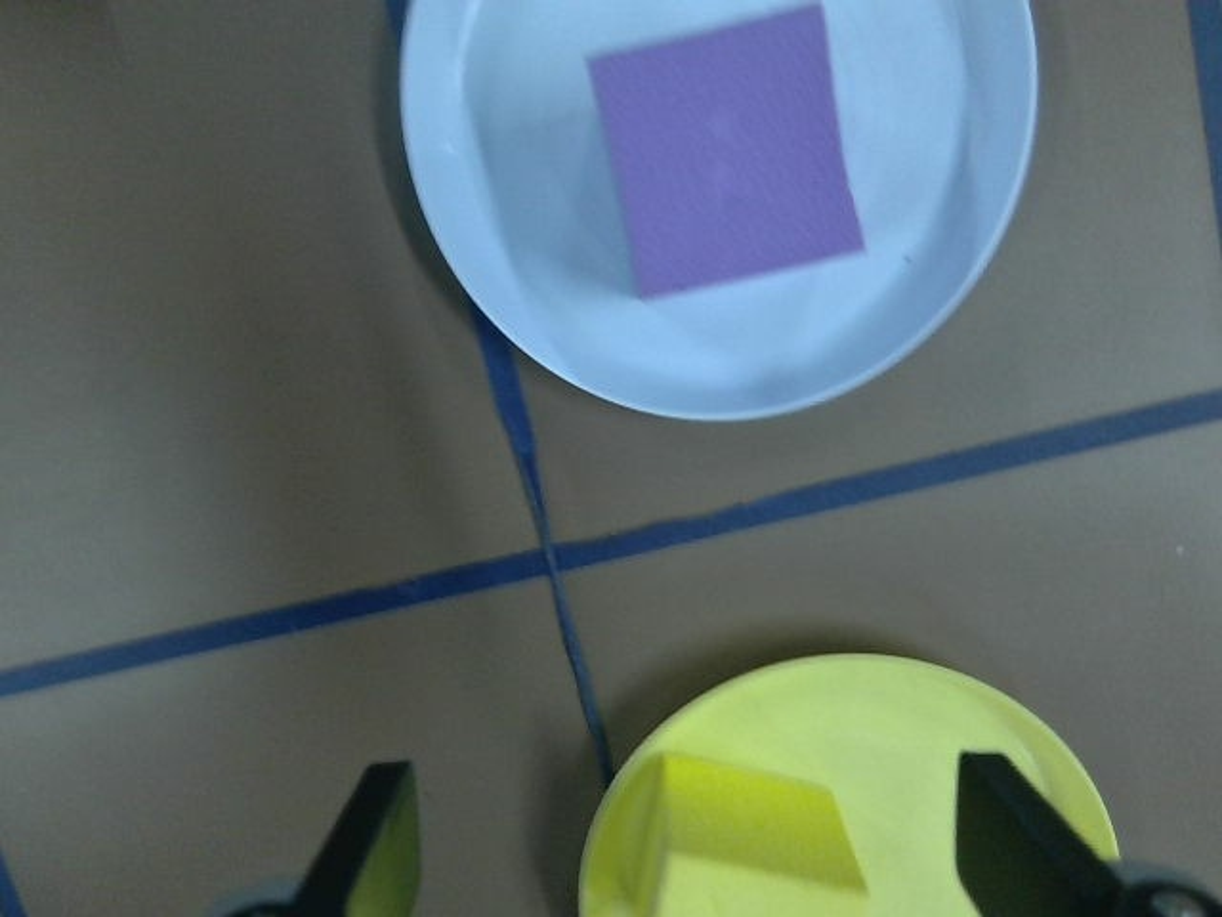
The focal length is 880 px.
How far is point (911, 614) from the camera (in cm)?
30.7
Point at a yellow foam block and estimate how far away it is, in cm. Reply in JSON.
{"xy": [743, 822], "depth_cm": 28.0}
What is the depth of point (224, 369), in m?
0.303
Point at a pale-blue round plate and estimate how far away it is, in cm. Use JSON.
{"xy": [499, 232], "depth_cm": 28.5}
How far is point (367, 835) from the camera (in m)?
0.122
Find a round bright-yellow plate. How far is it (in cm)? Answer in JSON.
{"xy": [917, 736], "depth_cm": 31.1}
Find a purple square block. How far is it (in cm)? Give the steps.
Pixel: (728, 146)
Opposite edges: (613, 177), (837, 128)
Size in pixels = √((837 − 613)² + (177 − 128)²) = 229 px
Physical size ≈ 5.7 cm
Distance from the camera = focal length × physical size / size in pixels = 880 × 5.7 / 229 = 21.9 cm
